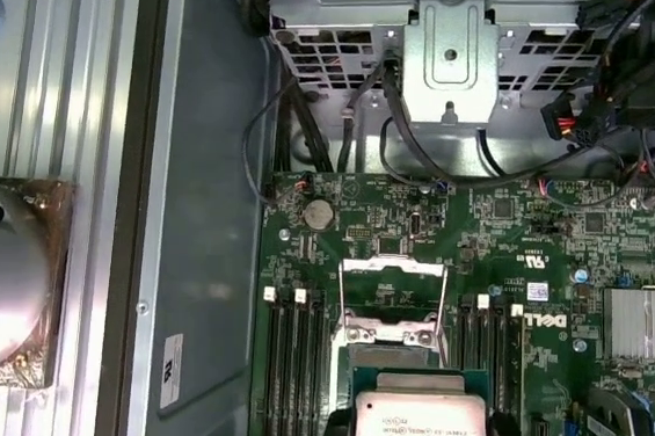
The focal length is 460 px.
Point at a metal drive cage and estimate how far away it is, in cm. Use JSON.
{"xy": [448, 42], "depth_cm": 23.5}
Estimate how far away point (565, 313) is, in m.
0.29
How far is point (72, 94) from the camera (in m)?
0.37
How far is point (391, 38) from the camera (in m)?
0.25
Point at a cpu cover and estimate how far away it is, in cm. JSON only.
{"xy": [393, 288], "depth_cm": 30.5}
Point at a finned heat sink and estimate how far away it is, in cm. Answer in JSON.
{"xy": [646, 325], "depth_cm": 27.8}
